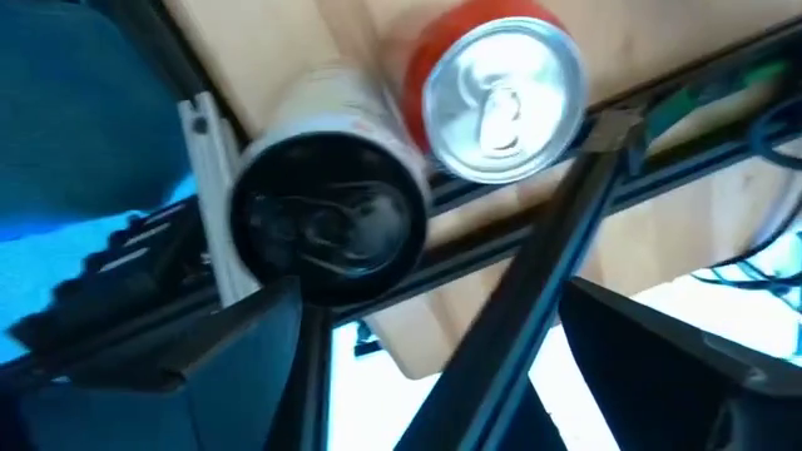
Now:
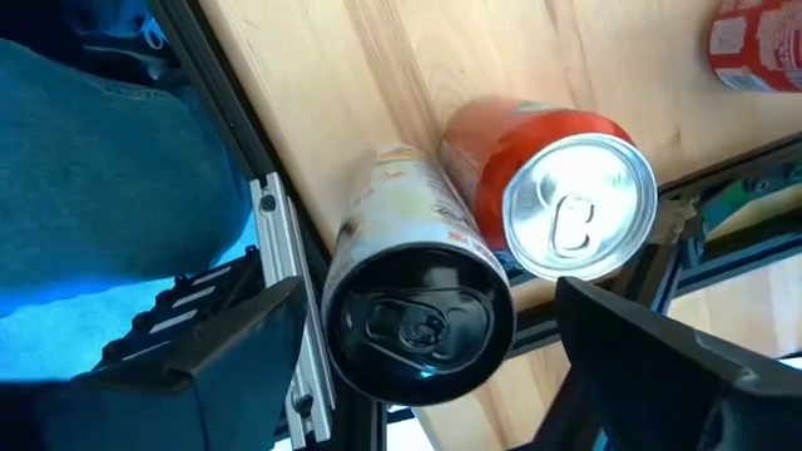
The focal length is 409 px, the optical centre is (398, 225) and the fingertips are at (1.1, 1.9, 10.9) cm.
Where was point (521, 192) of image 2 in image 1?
[444, 87]
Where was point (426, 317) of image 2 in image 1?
[335, 216]
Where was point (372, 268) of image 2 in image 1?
[270, 163]
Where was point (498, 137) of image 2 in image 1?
[421, 30]
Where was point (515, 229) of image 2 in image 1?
[439, 129]
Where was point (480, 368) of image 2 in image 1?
[398, 266]
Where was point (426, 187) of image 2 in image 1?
[349, 89]
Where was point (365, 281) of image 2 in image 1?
[266, 180]
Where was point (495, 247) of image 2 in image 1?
[424, 150]
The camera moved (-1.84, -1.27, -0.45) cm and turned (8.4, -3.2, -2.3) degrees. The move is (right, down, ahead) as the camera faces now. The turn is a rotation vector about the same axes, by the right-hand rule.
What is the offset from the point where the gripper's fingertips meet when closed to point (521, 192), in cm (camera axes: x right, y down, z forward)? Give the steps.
In image 1: (444, 87)
Lens distortion: small
With the camera's turn undone = (444, 87) rotated by (-8.4, 3.2, 2.3) degrees = (469, 153)
Disparity in x = 469 - 521 = -52 px
Pixels from centre = 469 - 398 = 71 px
Depth = (focal length * move right - pixels from centre * move ahead) / disparity = (409 * (-1.84) - 71 * (-0.45)) / (-52) = (-752.56 - (-31.95)) / (-52) = -720.61 / (-52) = 13.9 cm
Right of the camera = (x - centre x) * depth / focal length = (521 - 398) * 13.9 / 409 = 4.2 cm
Down from the camera = (y - centre y) * depth / focal length = (192 - 225) * 13.9 / 409 = -1.1 cm
Offset = (right, down, depth) - fingertips = (4.2, -1.1, 13.9) - (1.1, 1.9, 10.9) = (3.1, -3.0, 3.0) cm
If I closed now, would that point be between the fingertips? no
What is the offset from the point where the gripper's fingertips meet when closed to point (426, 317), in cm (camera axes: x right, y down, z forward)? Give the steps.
In image 1: (335, 216)
Lens distortion: small
With the camera's turn undone = (335, 216) rotated by (-8.4, 3.2, 2.3) degrees = (357, 274)
Disparity in x = 357 - 426 = -69 px
Pixels from centre = 357 - 398 = -41 px
Depth = (focal length * move right - pixels from centre * move ahead) / disparity = (409 * (-1.84) - (-41) * (-0.45)) / (-69) = (-752.56 - 18.45) / (-69) = -771.01 / (-69) = 11.2 cm
Right of the camera = (x - centre x) * depth / focal length = (426 - 398) * 11.2 / 409 = 0.8 cm
Down from the camera = (y - centre y) * depth / focal length = (317 - 225) * 11.2 / 409 = 2.5 cm
Offset = (right, down, depth) - fingertips = (0.8, 2.5, 11.2) - (1.1, 1.9, 10.9) = (-0.3, 0.6, 0.3) cm
If I closed now, would that point be between the fingertips? yes
